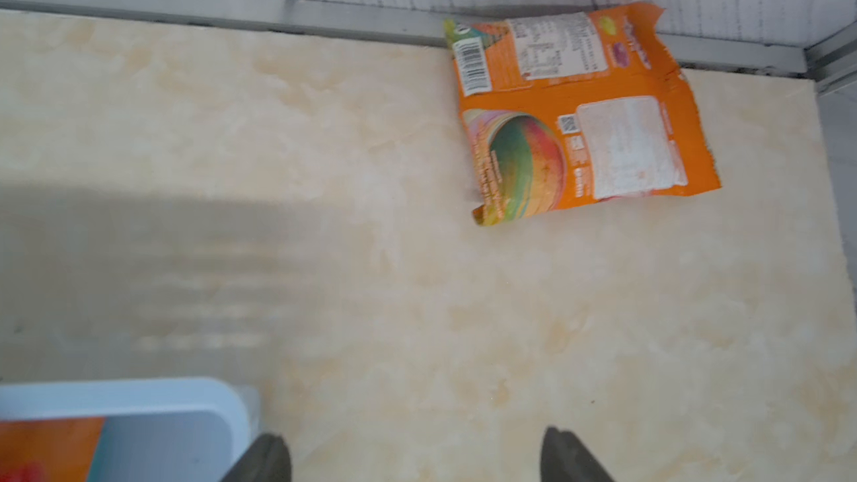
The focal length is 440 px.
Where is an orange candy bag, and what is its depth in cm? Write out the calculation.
Pixel: (583, 116)
Opposite edges: (568, 14), (596, 202)
Span in pixels = sqrt((596 - 568)**2 + (202 - 14)**2) = 190 px
Actual span ~ 12.2 cm
Depth = focal length * actual span / span in pixels = 440 * 12.2 / 190 = 28.3 cm
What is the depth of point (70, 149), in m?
0.264
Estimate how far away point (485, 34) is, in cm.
29.5
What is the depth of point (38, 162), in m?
0.259
